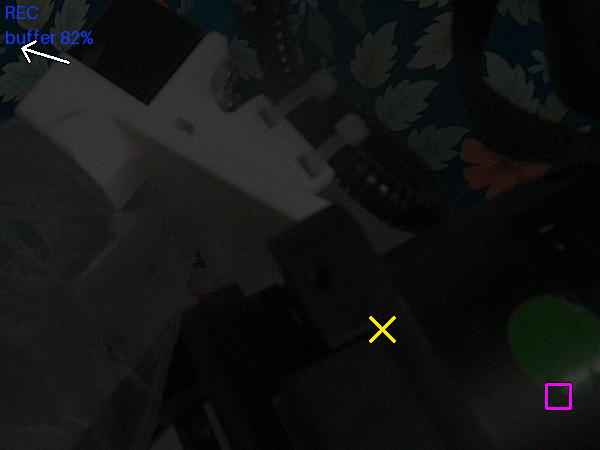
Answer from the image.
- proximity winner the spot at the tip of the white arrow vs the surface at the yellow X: the surface at the yellow X
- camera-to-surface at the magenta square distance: 0.113 m
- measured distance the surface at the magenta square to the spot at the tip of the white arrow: 0.537 m
